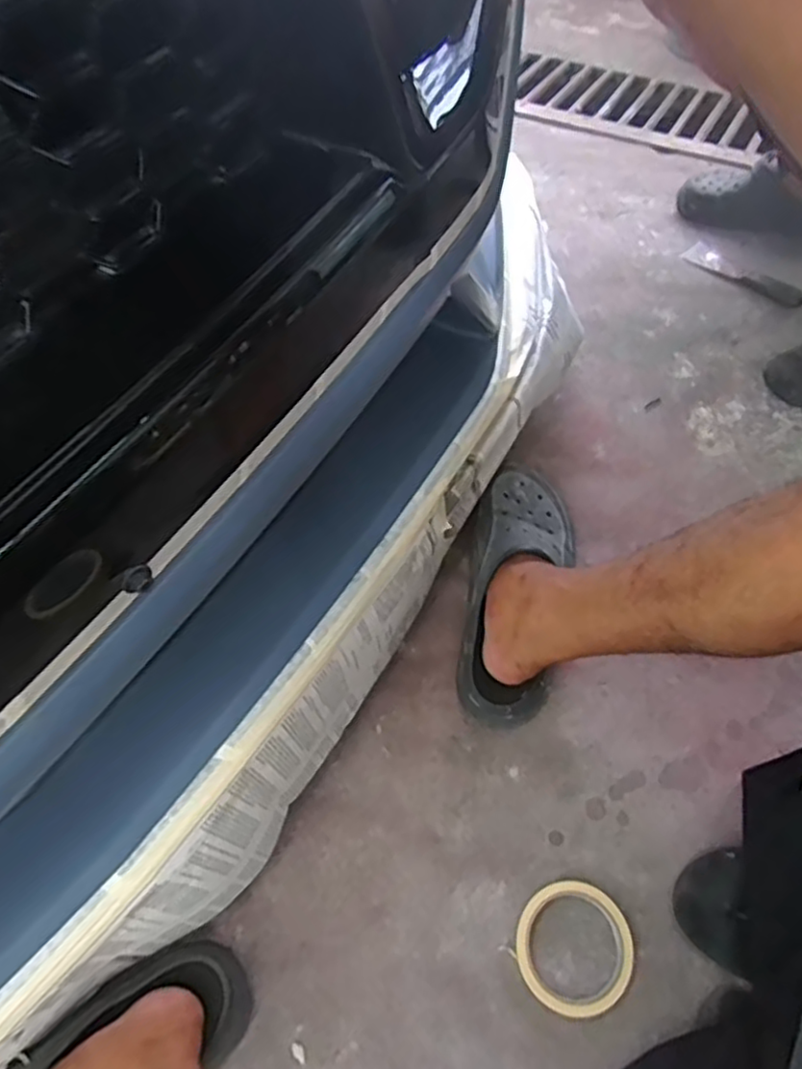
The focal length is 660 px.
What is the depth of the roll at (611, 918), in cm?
56.2
